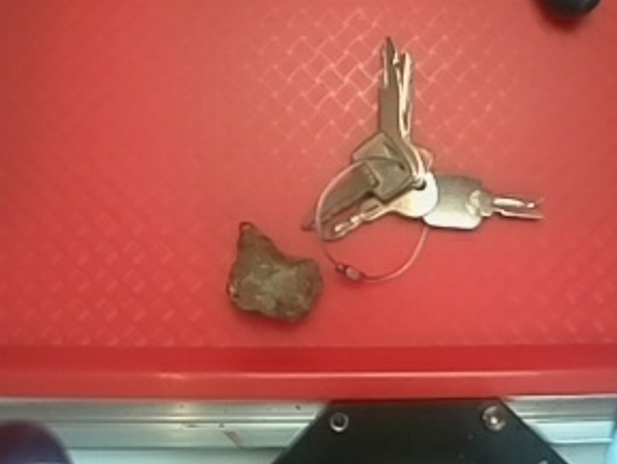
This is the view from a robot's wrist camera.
- How far away from the viewer does pixel (x=434, y=140) sit in inches? Leave out the unit.
= 11.4
- How far away from the viewer does pixel (x=173, y=125) sit in inches? Leave out the unit.
= 11.6
- How far away from the viewer does pixel (x=233, y=345) sit in inches? Leave out the unit.
= 11.4
- How far away from the viewer does pixel (x=479, y=159) sit in inches? Leave out the unit.
= 11.4
- How far away from the viewer does pixel (x=65, y=43) sit in inches? Leave out the unit.
= 11.7
- How far away from the viewer does pixel (x=73, y=99) sit in inches? Leave out the unit.
= 11.7
